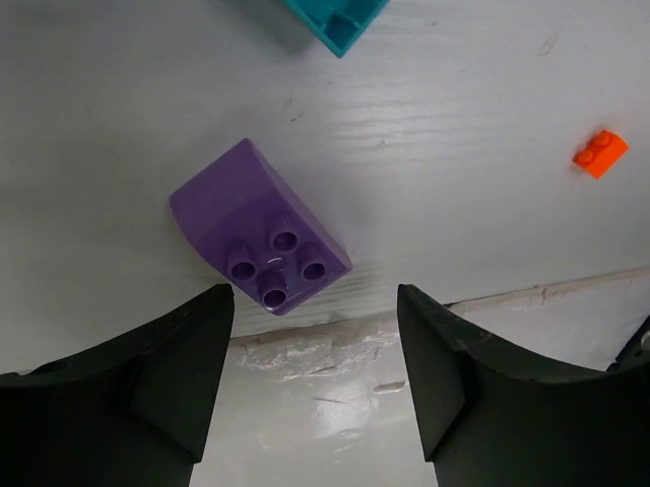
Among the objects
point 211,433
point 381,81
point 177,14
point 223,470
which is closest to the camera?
point 177,14

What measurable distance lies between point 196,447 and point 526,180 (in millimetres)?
152

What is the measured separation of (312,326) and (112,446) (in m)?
0.113

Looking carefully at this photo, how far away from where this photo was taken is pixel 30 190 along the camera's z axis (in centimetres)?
11.3

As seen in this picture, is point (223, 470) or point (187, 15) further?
point (223, 470)

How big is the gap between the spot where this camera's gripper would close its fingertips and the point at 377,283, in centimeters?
3.6

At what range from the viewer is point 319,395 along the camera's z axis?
207mm

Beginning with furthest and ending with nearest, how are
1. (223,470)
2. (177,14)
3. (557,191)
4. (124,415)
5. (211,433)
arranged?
(223,470), (211,433), (557,191), (177,14), (124,415)

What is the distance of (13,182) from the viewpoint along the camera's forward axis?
0.364 feet

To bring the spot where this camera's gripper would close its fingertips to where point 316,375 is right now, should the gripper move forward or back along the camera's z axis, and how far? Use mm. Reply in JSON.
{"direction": "forward", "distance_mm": 48}

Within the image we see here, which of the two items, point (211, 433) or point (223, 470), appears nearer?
point (211, 433)

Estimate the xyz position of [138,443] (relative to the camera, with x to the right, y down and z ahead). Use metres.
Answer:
(-0.037, 0.039, 0.078)

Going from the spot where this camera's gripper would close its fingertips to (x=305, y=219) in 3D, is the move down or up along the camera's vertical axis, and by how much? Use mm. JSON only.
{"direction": "up", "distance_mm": 25}

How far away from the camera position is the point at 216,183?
4.62 inches

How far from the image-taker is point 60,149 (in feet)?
0.357

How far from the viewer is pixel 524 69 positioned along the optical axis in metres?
0.130

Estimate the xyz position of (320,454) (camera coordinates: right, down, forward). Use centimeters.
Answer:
(-0.5, 12.8, 24.7)

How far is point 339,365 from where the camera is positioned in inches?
7.76

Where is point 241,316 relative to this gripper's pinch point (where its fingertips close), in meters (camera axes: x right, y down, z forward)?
(-0.030, 0.011, 0.014)

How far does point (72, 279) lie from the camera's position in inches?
5.26

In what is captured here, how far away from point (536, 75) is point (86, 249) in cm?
16.0

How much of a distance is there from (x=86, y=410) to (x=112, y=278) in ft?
0.282

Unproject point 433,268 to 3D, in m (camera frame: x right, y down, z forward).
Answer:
(0.047, 0.008, 0.176)

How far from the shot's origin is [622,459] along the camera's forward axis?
0.040 metres

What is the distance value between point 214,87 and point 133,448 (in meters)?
0.090

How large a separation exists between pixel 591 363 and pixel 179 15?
30.2 centimetres

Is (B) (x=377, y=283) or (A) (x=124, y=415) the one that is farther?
(B) (x=377, y=283)
